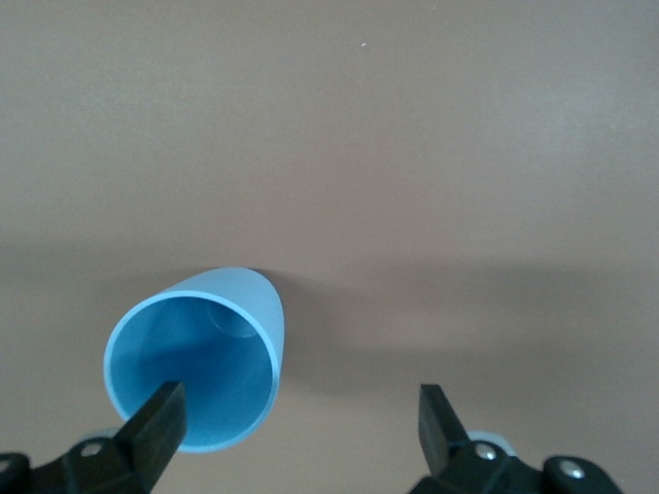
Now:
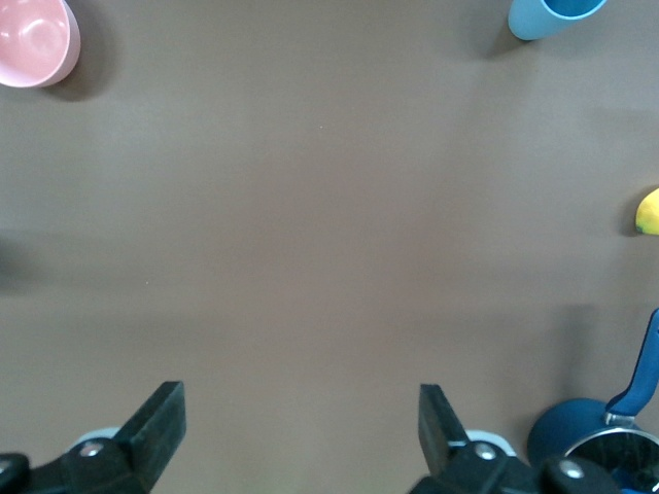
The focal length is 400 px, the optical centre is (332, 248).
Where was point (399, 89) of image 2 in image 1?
out of view
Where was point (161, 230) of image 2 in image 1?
[18, 236]
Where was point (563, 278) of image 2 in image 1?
out of view
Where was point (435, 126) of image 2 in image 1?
[600, 61]
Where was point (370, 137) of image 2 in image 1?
[463, 75]
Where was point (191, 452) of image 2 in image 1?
out of view
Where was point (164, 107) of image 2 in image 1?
out of view
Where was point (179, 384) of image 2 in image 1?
on the gripper
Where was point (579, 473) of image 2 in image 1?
on the gripper
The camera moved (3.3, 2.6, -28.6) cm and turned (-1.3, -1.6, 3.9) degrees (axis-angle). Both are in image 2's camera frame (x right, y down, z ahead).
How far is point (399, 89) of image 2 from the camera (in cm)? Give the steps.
Same point in image 1: out of view, so can't triangulate
Depth ≈ 52.3 cm
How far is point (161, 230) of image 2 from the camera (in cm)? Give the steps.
Same point in image 1: (18, 236)
Lens distortion: small
Corrected for the turn = (18, 236) rotated by (1.3, 1.6, -3.9) degrees = (35, 248)
Shift in x = 35 - 161 = -126 px
Pixels from centre = 35 - 332 = -297 px
Depth = (focal length * move right - pixels from centre * move ahead) / shift = (400 * 3.3 - (-297) * (-28.6)) / (-126) = (1320 - 8494.2) / (-126) = -7174.2 / (-126) = 56.9 cm
